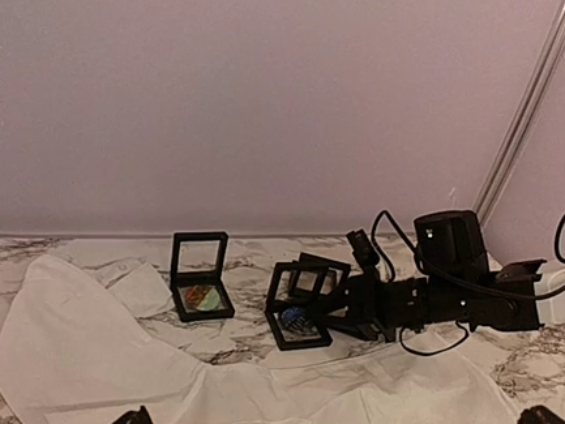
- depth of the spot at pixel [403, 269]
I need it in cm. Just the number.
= 73.8
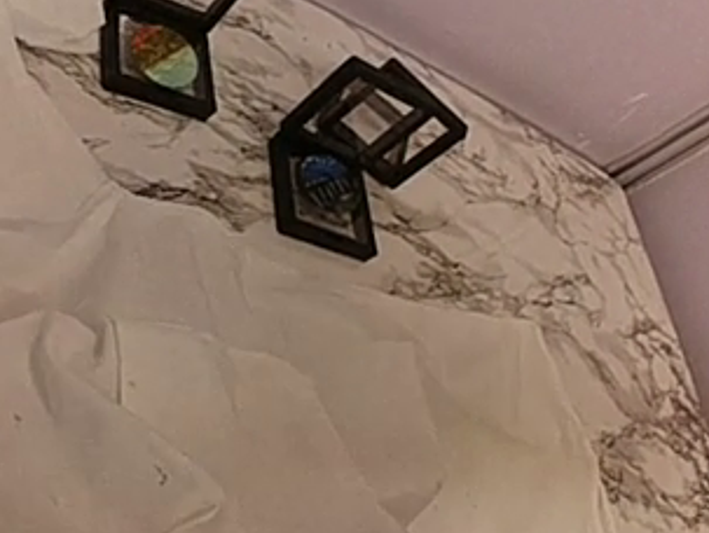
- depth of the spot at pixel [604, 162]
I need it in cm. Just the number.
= 92.6
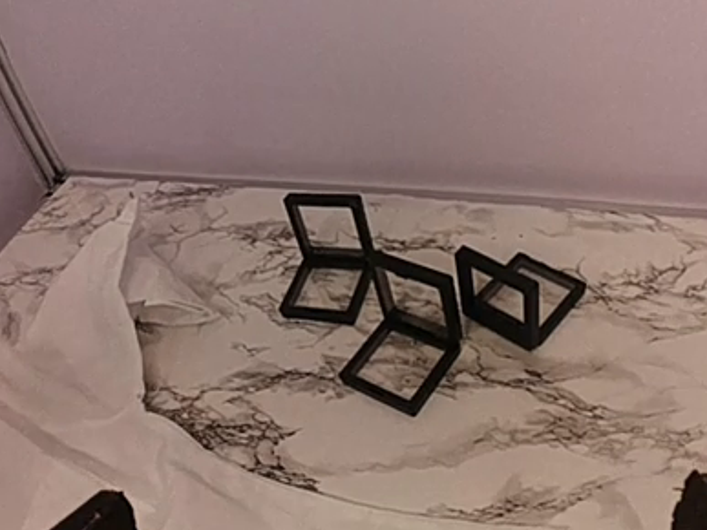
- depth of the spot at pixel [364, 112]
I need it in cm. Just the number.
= 61.7
